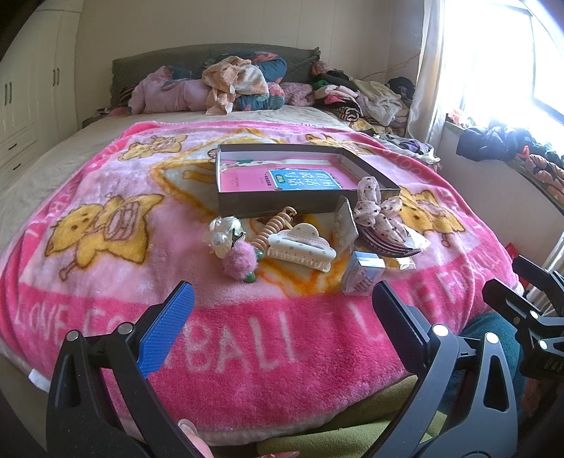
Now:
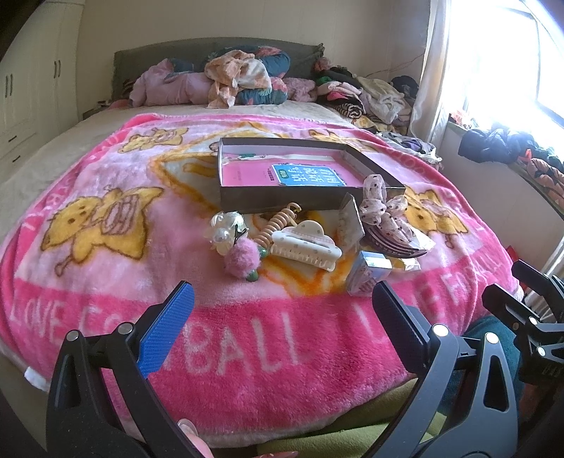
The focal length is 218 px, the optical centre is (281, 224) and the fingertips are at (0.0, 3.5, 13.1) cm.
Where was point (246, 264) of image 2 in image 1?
[243, 266]
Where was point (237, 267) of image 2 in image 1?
[235, 269]
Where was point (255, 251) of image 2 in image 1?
[252, 253]
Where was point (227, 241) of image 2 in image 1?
[225, 244]
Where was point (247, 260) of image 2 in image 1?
[244, 262]
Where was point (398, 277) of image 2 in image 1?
[393, 276]
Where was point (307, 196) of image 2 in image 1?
[303, 199]
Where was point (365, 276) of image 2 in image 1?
[359, 276]
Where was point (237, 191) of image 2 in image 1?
[235, 196]
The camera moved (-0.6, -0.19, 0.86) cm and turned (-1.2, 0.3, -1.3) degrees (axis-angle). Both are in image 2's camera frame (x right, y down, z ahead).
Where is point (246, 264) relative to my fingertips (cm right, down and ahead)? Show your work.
In image 1: (243, 266)
Lens distortion: small
Without the rotation = (243, 266) rotated by (1.2, -0.3, 1.3) degrees = (241, 260)
Shift in x = 241 - 246 = -5 px, too small to triangulate
Depth by eye ≈ 19.6 cm
Right of the camera = (x - centre x) · depth / focal length = (246 - 281) · 19.6 / 218 = -3.1 cm
Down from the camera = (y - centre y) · depth / focal length = (264 - 224) · 19.6 / 218 = 3.6 cm
From the fingertips = (right, down, depth) - fingertips = (-3.1, 3.6, 19.6) - (0.0, 3.5, 13.1) = (-3.1, 0.1, 6.5) cm
If I closed now, would that point be between the fingertips? no
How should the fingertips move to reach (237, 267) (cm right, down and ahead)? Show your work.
In image 1: (235, 269)
Lens distortion: small
Without the rotation = (235, 269) rotated by (1.2, -0.3, 1.3) degrees = (233, 263)
Shift in x = 233 - 237 = -4 px, too small to triangulate
Depth by eye ≈ 19.7 cm
Right of the camera ≈ -4.1 cm
Down from the camera ≈ 4.0 cm
From the fingertips = (right, down, depth) - fingertips = (-4.1, 4.0, 19.7) - (0.0, 3.5, 13.1) = (-4.1, 0.5, 6.6) cm
If I closed now, would that point be between the fingertips? no
